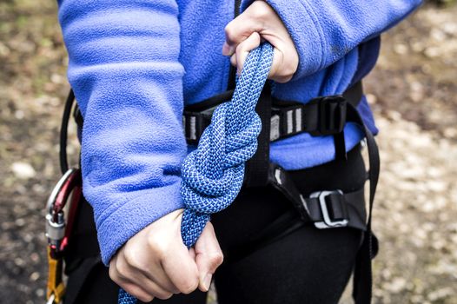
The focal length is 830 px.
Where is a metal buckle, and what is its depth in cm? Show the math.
Pixel: (325, 211)
Endpoints: (321, 191), (332, 227)
Apparent span = √((332 - 321)² + (227 - 191)²) = 38 px
Physical span ≈ 4.8 cm
Distance from the camera = focal length · physical span / apparent span = 830 · 4.8 / 38 = 104.8 cm
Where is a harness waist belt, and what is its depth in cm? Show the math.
Pixel: (281, 115)
Endpoints: (182, 122), (358, 102)
Apparent span = √((358 - 182)² + (122 - 102)²) = 177 px
Physical span ≈ 21.8 cm
Distance from the camera = focal length · physical span / apparent span = 830 · 21.8 / 177 = 102.2 cm
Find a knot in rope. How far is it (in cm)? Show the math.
Pixel: (224, 149)
Endpoints: (184, 243), (268, 43)
Apparent span = √((268 - 184)² + (243 - 43)²) = 217 px
Physical span ≈ 22.8 cm
Distance from the camera = focal length · physical span / apparent span = 830 · 22.8 / 217 = 87.2 cm
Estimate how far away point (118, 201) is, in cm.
86.4
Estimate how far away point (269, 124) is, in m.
0.977
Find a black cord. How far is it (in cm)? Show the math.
Pixel: (65, 132)
Endpoints: (62, 173), (70, 89)
Apparent span = √((70 - 62)² + (173 - 89)²) = 84 px
Physical span ≈ 11.5 cm
Distance from the camera = focal length · physical span / apparent span = 830 · 11.5 / 84 = 113.6 cm
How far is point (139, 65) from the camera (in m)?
0.895
